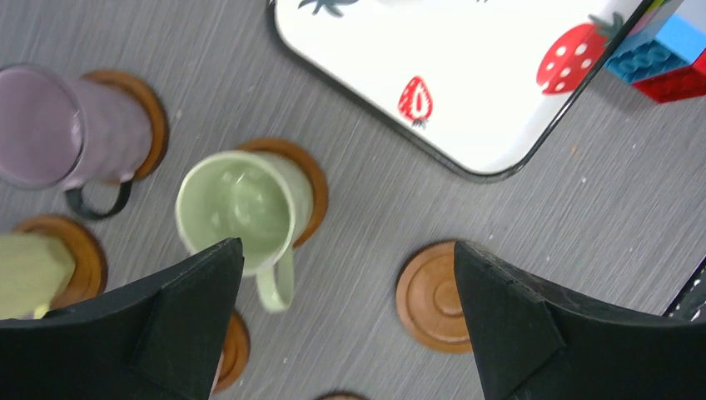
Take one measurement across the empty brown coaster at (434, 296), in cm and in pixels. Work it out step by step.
True size ~ 10.0 cm
Opposite edges: (421, 250), (437, 351)
Apparent size = sqrt((437 - 421)**2 + (351 - 250)**2) = 102 px
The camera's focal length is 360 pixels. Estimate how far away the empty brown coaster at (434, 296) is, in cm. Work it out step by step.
Distance = focal length * true size / apparent size = 360 * 10.0 / 102 = 35.3 cm
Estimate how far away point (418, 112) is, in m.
0.322
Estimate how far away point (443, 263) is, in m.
0.332
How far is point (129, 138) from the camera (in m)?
0.307
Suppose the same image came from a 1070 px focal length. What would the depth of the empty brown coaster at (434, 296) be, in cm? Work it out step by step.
Distance = focal length * true size / apparent size = 1070 * 10.0 / 102 = 104.9 cm
